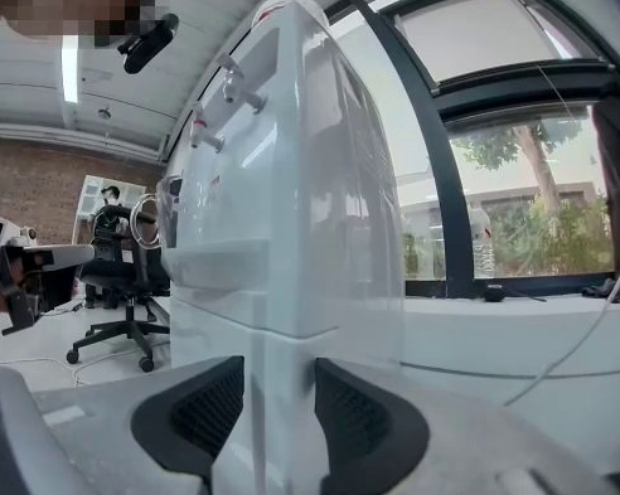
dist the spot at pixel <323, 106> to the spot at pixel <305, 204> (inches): 4.1
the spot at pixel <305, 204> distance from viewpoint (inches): 4.7
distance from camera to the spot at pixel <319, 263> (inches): 4.7
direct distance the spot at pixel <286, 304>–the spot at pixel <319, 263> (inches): 1.3
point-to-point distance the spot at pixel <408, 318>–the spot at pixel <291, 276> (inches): 10.8
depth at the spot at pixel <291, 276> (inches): 4.4
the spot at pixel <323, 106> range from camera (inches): 5.9
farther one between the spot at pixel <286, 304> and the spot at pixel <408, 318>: spot at pixel <408, 318>
